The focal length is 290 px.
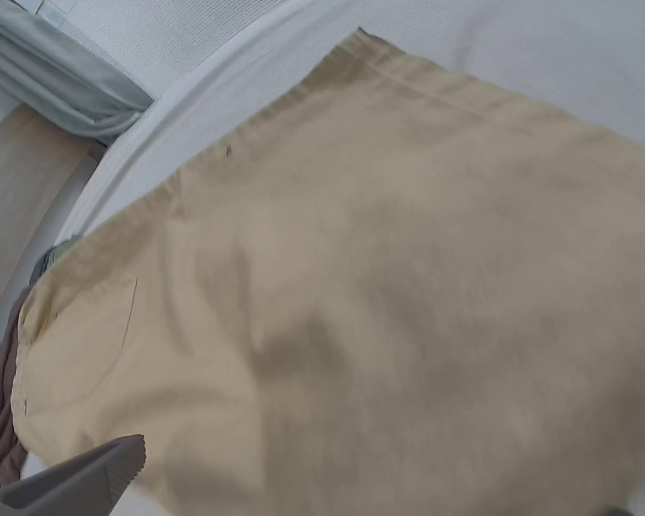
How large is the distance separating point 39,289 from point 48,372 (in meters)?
0.10

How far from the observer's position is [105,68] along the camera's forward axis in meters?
0.85

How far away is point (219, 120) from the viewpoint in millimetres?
311

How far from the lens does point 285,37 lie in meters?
0.39

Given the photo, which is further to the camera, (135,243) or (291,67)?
(291,67)

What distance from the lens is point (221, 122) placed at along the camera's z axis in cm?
30.5

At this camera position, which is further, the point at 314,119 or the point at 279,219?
the point at 314,119

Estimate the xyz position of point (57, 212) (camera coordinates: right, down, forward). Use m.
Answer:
(-1.001, -0.212, 0.821)

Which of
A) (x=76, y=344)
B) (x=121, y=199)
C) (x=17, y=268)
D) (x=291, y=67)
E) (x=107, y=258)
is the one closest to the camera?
(x=76, y=344)

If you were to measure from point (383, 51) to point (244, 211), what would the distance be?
0.483ft

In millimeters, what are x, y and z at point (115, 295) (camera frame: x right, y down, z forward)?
(-173, 28, 202)

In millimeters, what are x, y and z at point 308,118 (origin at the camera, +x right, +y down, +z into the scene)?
(-8, -98, 193)

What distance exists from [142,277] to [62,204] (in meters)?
1.11

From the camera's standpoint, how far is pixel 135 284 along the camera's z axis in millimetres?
197

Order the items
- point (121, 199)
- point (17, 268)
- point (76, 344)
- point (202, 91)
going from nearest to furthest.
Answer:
point (76, 344) → point (121, 199) → point (202, 91) → point (17, 268)

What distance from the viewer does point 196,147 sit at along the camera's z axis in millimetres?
305

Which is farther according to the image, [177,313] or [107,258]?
[107,258]

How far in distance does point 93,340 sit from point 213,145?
0.18m

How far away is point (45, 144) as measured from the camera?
0.81 metres

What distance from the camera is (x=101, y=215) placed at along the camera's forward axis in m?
0.44

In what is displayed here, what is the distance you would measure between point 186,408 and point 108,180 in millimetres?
738

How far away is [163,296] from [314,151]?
130 mm

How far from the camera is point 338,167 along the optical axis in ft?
0.50
